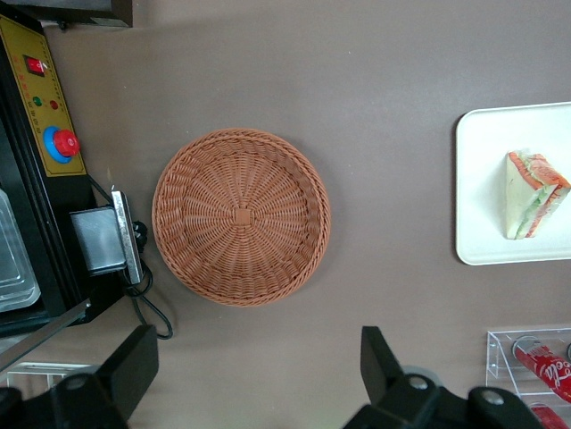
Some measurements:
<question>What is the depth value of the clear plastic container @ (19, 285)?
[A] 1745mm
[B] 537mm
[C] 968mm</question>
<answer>B</answer>
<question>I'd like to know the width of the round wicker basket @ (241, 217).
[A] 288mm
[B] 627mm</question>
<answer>A</answer>
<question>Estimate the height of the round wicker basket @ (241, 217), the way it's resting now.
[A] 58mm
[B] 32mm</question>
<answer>A</answer>
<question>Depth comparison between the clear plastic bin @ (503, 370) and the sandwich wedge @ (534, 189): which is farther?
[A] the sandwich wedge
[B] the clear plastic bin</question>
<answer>B</answer>
